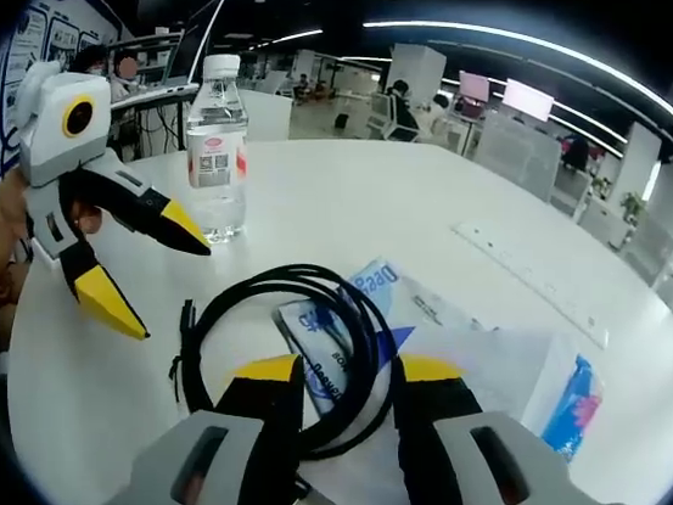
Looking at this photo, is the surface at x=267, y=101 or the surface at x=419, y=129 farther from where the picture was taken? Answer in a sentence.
When the surface at x=267, y=101 and the surface at x=419, y=129 are compared by camera distance, the farther is the surface at x=419, y=129.
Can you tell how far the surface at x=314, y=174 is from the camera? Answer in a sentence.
From the lens, the surface at x=314, y=174 is about 43 centimeters away.
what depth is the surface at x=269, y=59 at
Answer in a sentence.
Looking through the camera, the surface at x=269, y=59 is about 411 centimeters away.
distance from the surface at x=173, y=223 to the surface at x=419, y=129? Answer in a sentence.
Measured in 3D, the distance from the surface at x=173, y=223 to the surface at x=419, y=129 is 292 centimeters.
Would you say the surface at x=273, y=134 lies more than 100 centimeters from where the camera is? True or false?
True
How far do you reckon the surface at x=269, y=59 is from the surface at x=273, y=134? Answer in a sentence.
Going straight from the surface at x=269, y=59 to the surface at x=273, y=134 covers 396 centimeters.
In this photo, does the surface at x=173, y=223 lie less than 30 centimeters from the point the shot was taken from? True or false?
True
